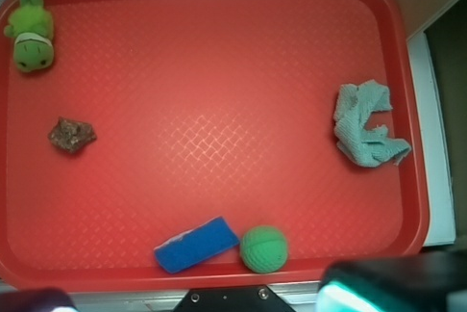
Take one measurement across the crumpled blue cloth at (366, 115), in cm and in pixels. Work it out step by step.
True size ≈ 7.7 cm
Edges: (359, 85), (379, 165)
Size in pixels = √((379 − 359)² + (165 − 85)²) = 82 px
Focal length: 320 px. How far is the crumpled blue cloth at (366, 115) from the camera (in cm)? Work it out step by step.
Distance = focal length × true size ÷ size in pixels = 320 × 7.7 ÷ 82 = 30.0 cm
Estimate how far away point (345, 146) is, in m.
0.288
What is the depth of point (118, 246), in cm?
28.7
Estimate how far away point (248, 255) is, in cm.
25.6
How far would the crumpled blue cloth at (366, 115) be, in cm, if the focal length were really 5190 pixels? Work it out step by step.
Distance = focal length × true size ÷ size in pixels = 5190 × 7.7 ÷ 82 = 487.4 cm
